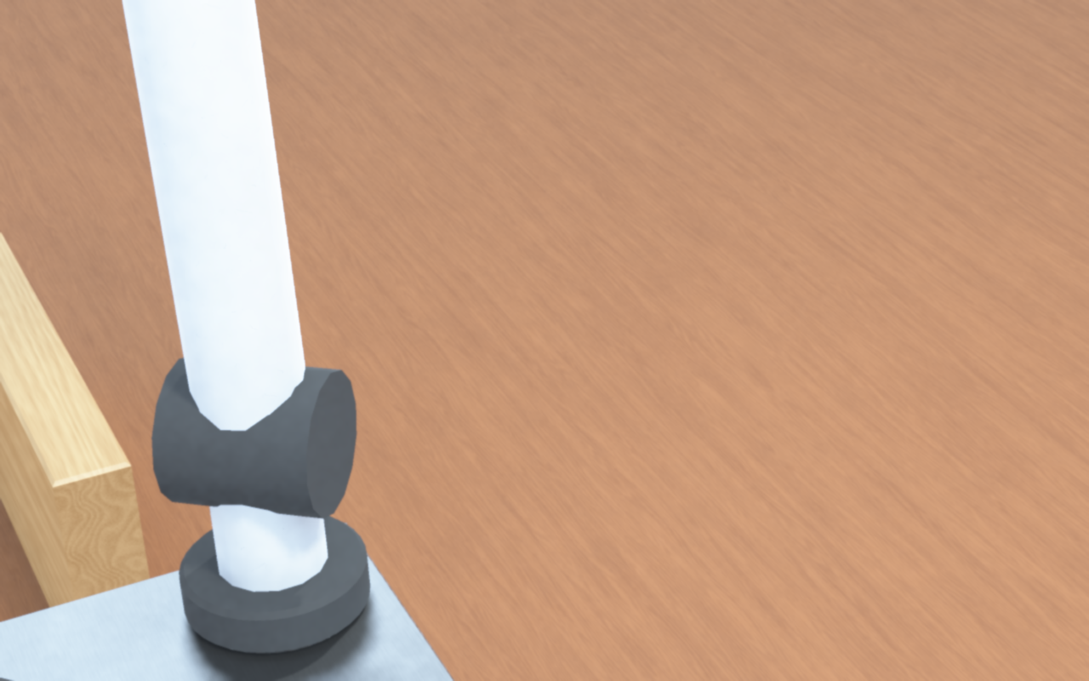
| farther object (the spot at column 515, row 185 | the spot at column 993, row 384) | the spot at column 515, row 185 |
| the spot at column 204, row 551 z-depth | 1.6 meters |
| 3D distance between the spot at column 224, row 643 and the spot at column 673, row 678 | 1.0 meters |
